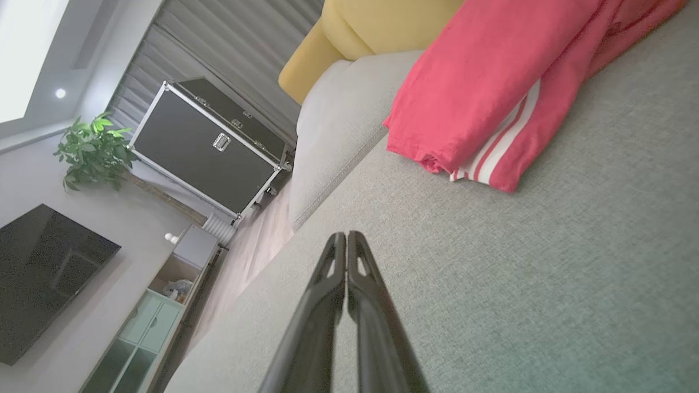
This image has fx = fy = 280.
Input: Measure the straight-line distance from the point at (115, 226) to the point at (588, 205). [centimetres] Leave out the unit.
Output: 353
Input: 410 cm: is the point at (67, 52) farther than that from the camera? True or false?
Output: False
Input: how much further is the point at (115, 226) than the point at (654, 58) from the cam
[centimetres] Leave out the unit.
Output: 252
Input: depth of the point at (240, 185)
[centimetres] Leave out the unit.
Output: 273
